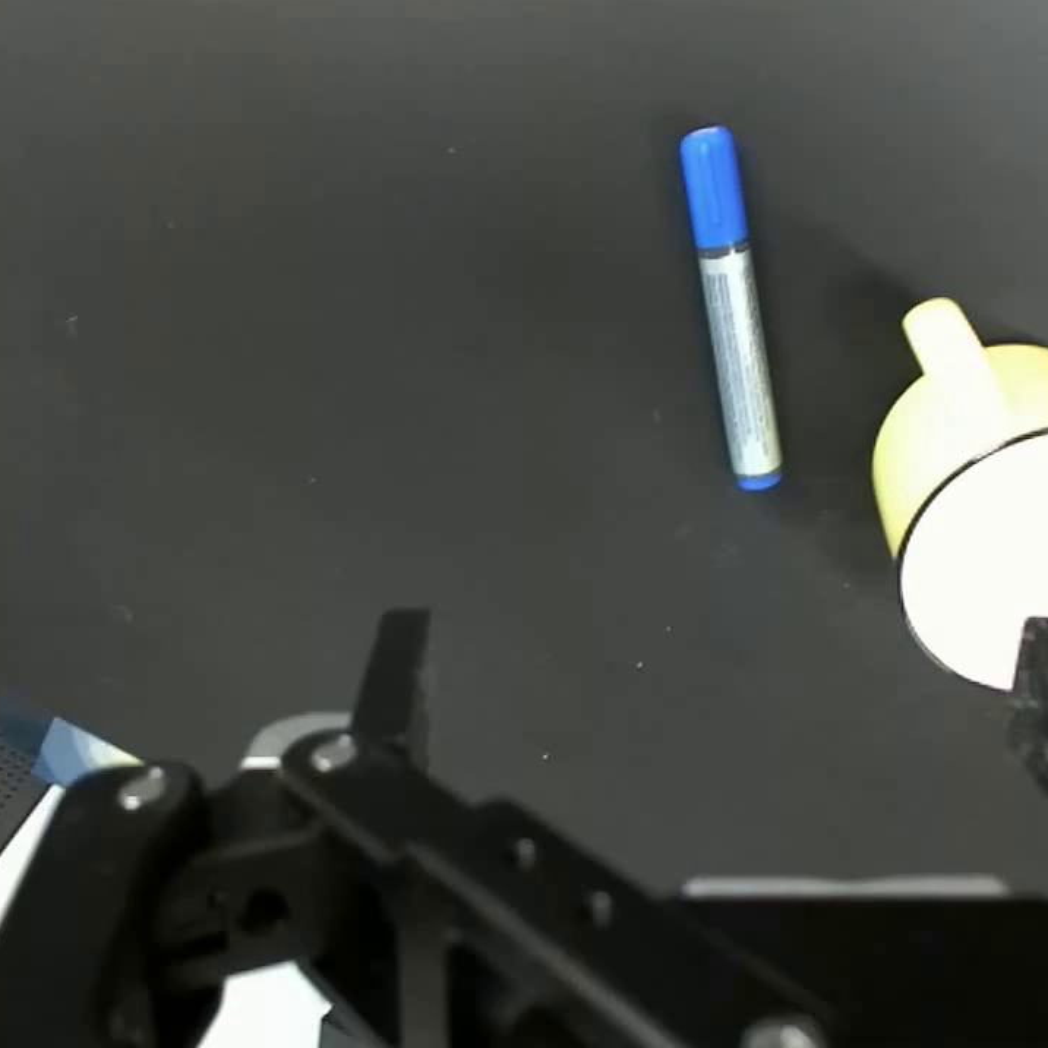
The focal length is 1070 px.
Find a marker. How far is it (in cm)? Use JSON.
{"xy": [707, 150], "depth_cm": 34.7}
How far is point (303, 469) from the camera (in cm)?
43.9
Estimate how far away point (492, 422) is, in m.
0.419
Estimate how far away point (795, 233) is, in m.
0.371
